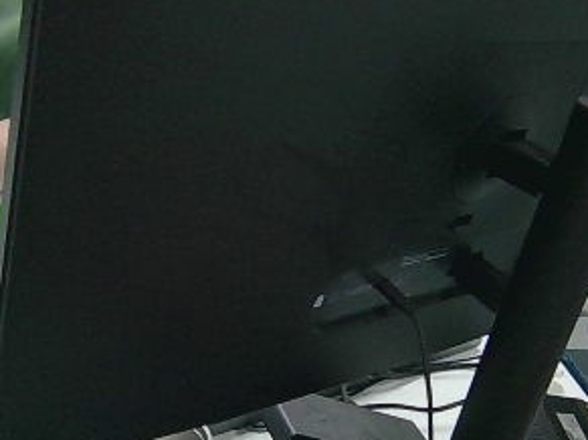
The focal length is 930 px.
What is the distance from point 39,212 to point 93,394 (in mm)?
112

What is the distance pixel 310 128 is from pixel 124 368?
5.58 inches

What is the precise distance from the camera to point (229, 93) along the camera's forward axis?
38.3cm

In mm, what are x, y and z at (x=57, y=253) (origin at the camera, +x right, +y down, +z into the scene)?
(-96, 14, 378)

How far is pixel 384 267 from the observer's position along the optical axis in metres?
0.513

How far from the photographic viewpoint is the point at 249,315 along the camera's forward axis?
0.467 meters

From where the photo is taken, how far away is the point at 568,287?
1.551 feet

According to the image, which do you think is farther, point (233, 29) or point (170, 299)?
point (170, 299)

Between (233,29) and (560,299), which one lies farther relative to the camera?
(560,299)

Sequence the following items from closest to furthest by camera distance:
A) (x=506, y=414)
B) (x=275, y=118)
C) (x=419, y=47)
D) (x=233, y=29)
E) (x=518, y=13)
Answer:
(x=233, y=29) < (x=275, y=118) < (x=419, y=47) < (x=518, y=13) < (x=506, y=414)

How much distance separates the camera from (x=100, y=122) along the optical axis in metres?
0.355

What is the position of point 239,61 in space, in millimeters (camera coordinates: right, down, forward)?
(-22, -62, 377)

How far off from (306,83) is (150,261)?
0.101 m

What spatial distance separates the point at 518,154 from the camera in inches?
19.28

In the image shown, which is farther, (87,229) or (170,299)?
(170,299)

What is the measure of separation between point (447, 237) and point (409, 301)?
42mm

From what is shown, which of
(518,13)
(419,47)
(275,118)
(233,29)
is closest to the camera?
(233,29)

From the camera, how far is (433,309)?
57.1 cm

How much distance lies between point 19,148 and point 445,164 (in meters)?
0.232

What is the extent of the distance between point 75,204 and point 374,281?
19.8 cm

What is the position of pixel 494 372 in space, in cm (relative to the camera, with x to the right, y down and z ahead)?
(10.8, 8.3, 50.3)

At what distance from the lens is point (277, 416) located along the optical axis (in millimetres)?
615

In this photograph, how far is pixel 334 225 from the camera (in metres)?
0.466
